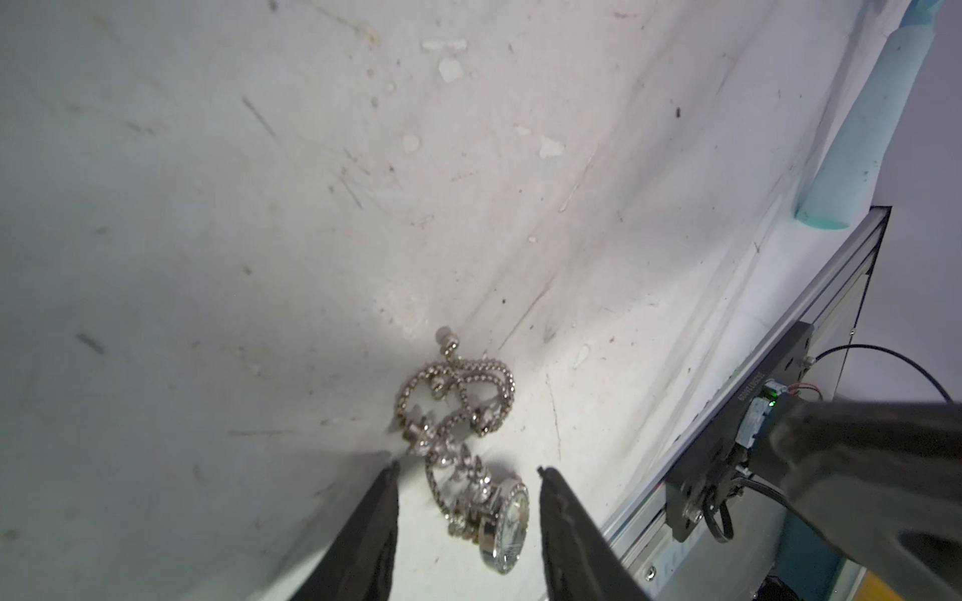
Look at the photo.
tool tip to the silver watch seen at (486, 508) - 0.020 m.
